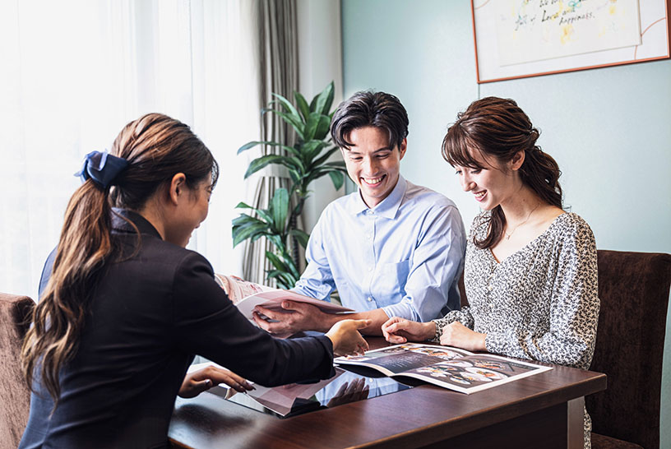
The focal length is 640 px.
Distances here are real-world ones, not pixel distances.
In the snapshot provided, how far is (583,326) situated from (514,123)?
20.7 inches

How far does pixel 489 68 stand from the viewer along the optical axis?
289 centimetres

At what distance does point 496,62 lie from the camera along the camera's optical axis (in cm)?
286

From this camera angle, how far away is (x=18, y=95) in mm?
2455

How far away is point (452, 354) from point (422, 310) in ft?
1.32

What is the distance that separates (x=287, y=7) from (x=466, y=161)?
2178 mm

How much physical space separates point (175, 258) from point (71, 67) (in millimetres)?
1942

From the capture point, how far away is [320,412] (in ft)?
3.64

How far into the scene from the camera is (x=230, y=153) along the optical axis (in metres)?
3.23

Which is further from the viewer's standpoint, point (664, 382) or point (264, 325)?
point (664, 382)

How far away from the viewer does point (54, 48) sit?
2.57m

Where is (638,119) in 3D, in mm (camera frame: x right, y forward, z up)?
(1136, 2400, 393)

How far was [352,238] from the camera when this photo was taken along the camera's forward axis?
7.24 ft

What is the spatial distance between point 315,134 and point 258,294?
1.90m

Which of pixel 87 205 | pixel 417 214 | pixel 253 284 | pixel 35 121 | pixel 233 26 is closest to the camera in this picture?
pixel 87 205

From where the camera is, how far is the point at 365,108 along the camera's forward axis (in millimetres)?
2061

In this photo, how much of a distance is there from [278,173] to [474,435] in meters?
2.44

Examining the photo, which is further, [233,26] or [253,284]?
[233,26]

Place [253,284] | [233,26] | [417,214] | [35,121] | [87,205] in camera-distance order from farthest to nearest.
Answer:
1. [233,26]
2. [35,121]
3. [417,214]
4. [253,284]
5. [87,205]

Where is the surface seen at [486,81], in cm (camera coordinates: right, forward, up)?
(68, 290, 65)

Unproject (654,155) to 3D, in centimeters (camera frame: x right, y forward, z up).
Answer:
(117, 236, 26)

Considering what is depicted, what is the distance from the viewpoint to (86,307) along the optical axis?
1.00 m

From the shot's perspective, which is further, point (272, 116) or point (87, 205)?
point (272, 116)
